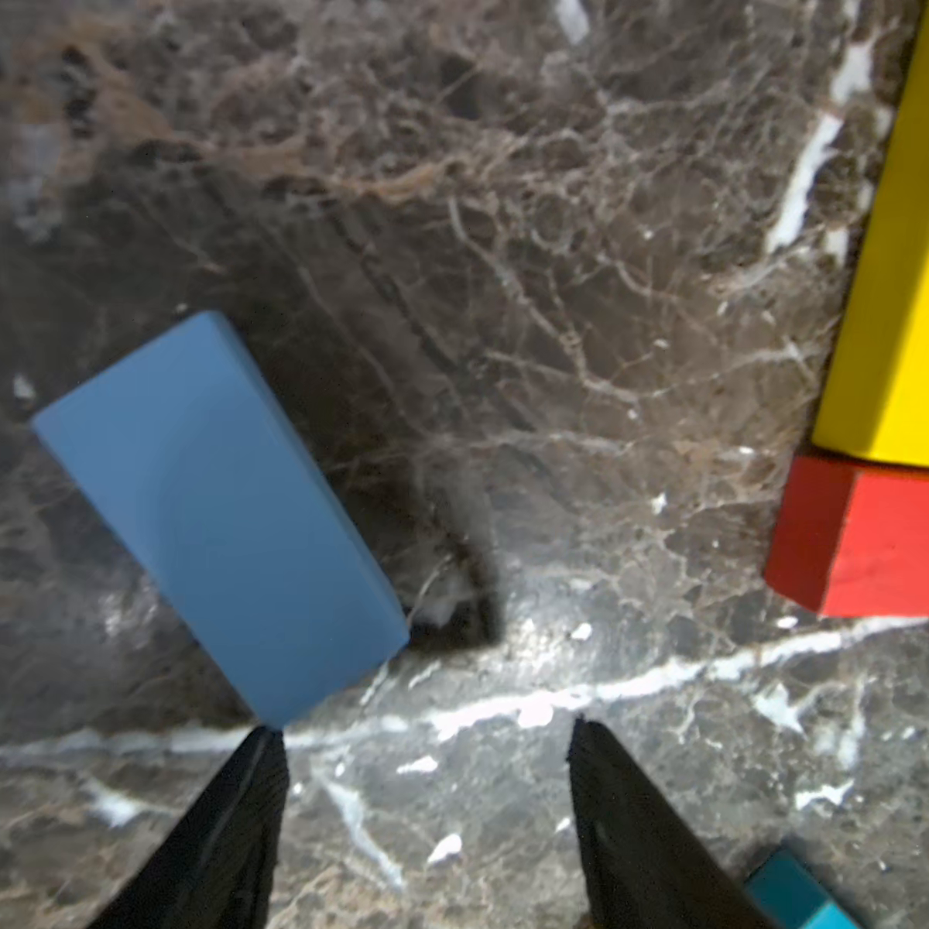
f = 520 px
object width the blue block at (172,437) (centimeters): 2.9
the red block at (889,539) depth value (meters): 0.107
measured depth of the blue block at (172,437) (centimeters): 7.6
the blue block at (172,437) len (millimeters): 59
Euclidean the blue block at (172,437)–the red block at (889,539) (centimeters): 13.7
